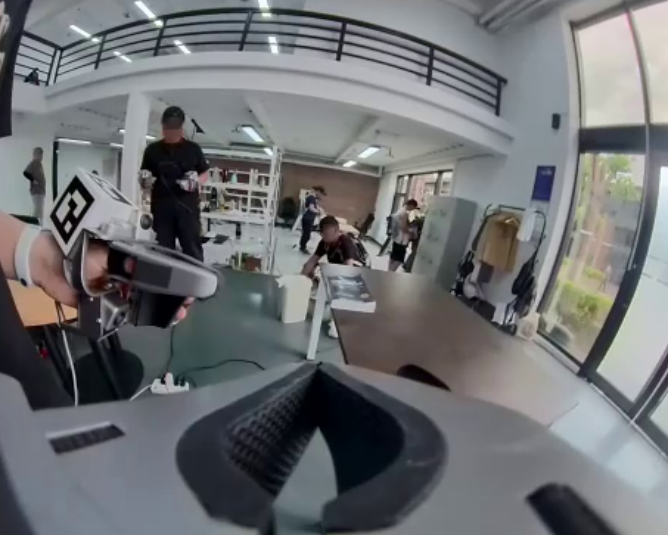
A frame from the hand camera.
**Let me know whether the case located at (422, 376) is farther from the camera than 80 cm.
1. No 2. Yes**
1.

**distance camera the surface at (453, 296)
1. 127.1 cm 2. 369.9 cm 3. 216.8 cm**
1.

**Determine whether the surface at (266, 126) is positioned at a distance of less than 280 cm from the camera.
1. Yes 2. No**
2.

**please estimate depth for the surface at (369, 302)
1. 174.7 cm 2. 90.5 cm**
2.

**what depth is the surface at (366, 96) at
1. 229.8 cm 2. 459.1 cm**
1.

